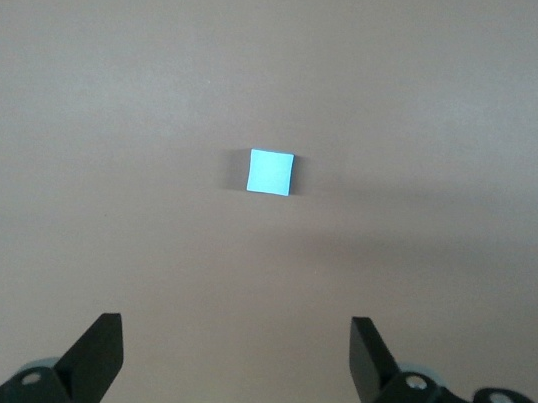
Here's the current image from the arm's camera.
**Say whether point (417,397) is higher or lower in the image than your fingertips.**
lower

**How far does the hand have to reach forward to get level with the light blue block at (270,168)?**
around 15.7 inches

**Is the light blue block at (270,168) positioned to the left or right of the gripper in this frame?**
right

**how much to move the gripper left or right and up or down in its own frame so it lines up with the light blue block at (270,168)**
right: 0.9 inches, up: 2.4 inches

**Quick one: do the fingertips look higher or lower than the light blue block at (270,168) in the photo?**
lower

